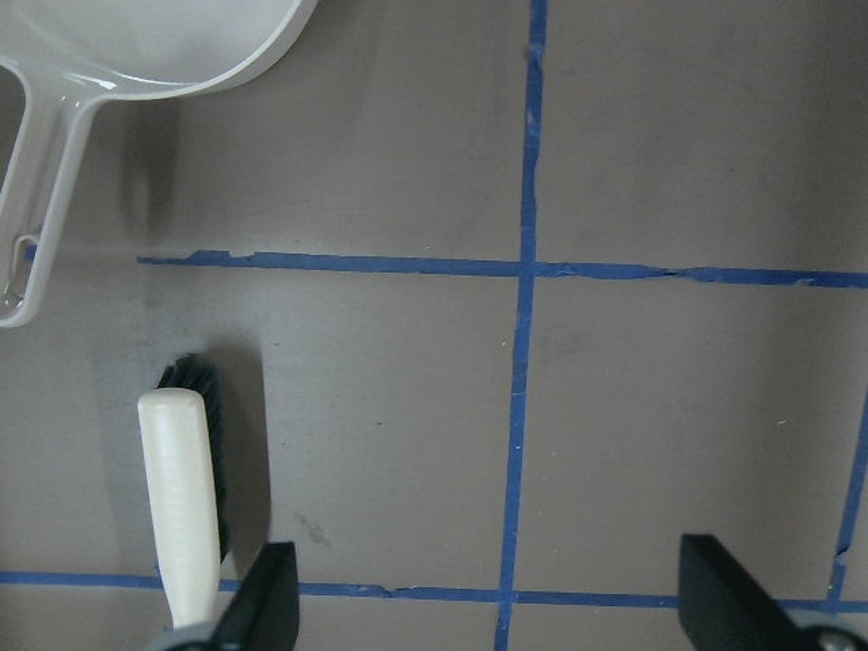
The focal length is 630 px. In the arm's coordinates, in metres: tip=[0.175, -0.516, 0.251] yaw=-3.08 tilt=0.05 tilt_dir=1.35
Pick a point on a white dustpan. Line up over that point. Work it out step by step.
White dustpan: pixel (79, 54)
Spot straight below the gripper: (461, 350)
Gap right in the image ~ -0.228 m
Gap up in the image ~ 0.188 m
Image right, in the arm's axes = (cos(yaw), sin(yaw)) = (cos(-3.08), sin(-3.08)) = (-0.998, -0.062)
Image up, in the arm's axes = (-sin(yaw), cos(yaw)) = (0.062, -0.998)
Move = gap right * image right + gap up * image up = -0.228 * (-0.998, -0.062) + 0.188 * (0.062, -0.998) = (0.239, -0.173) m
New position = tip + move = (0.175, -0.516) + (0.239, -0.173) = (0.414, -0.689) m
Distance to move = sqrt(0.239**2 + (-0.173)**2) = 0.295 m
Lined up before the move (within 0.02 m)? 0.295 >= 0.02, so no
